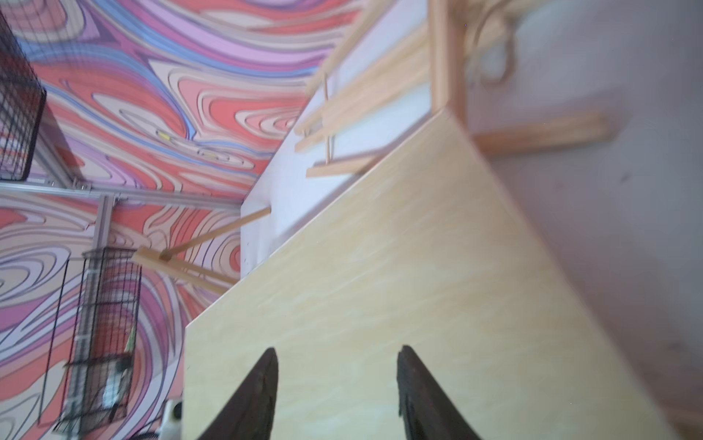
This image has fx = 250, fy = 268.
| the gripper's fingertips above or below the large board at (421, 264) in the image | Below |
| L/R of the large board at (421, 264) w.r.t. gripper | Right |
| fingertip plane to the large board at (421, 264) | 69 mm |
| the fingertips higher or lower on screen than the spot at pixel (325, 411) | Higher |
